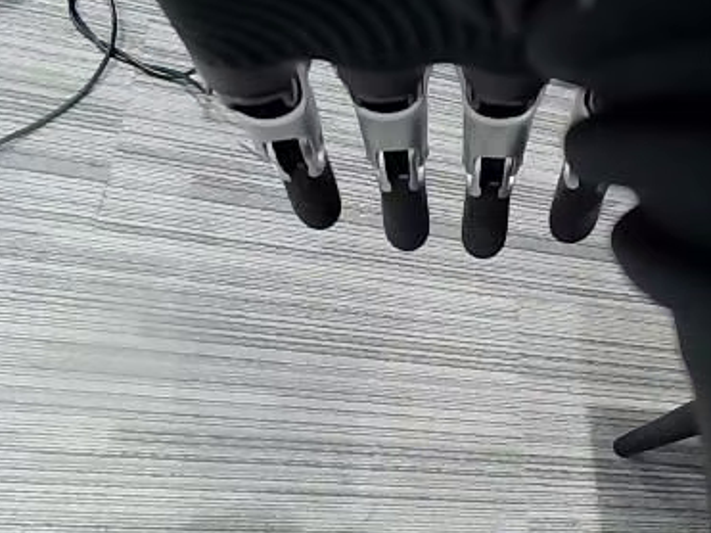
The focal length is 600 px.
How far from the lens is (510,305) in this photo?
64.0 cm

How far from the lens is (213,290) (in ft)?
2.000

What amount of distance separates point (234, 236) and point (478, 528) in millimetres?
377

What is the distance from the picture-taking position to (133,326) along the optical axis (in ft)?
1.920

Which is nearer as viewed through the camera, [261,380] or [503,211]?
[503,211]

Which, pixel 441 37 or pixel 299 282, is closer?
pixel 441 37

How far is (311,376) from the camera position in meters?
0.578

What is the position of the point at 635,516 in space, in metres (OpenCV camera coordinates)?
(0.283, 0.254, 0.544)

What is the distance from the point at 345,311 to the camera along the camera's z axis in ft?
2.017

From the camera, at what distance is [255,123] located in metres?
0.125

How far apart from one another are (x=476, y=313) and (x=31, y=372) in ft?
1.354

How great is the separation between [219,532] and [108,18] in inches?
22.53

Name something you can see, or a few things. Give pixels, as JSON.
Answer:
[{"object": "grey carpet floor", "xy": [121, 411]}]

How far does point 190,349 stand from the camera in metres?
0.578

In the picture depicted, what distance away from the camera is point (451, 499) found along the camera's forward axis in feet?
1.750

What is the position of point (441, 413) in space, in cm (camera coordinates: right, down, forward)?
(8.6, 14.6, 57.3)

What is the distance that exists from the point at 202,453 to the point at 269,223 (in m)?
0.243

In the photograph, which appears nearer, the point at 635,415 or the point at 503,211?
the point at 503,211
